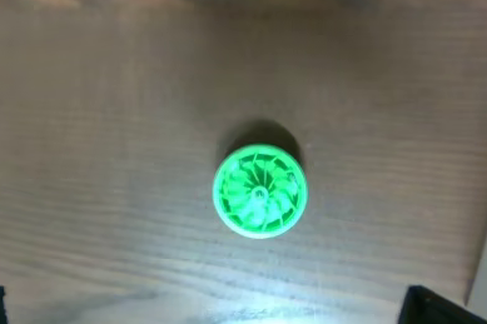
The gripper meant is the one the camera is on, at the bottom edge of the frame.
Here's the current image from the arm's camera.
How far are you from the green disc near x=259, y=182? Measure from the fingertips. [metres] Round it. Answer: 0.14
